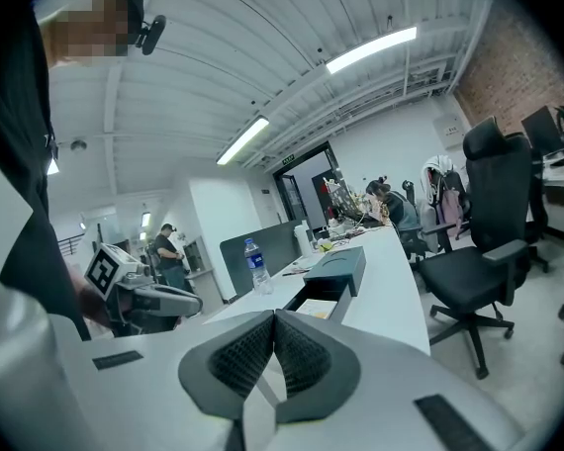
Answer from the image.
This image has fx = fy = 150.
Between the spot at <376, 168> and the spot at <392, 198>, what's closest to the camera? Answer: The spot at <392, 198>.
Between the spot at <349, 207> and the spot at <304, 180>, what's closest to the camera? Answer: The spot at <349, 207>.
Between the spot at <301, 213> and the spot at <256, 289>, what's closest to the camera? Answer: The spot at <256, 289>.
Could you estimate how far the spot at <279, 190> is from the camera? Answer: 4.18 metres.
Please determine how far apart the spot at <349, 207> and the spot at <376, 168> are. Answer: 2.38 metres.
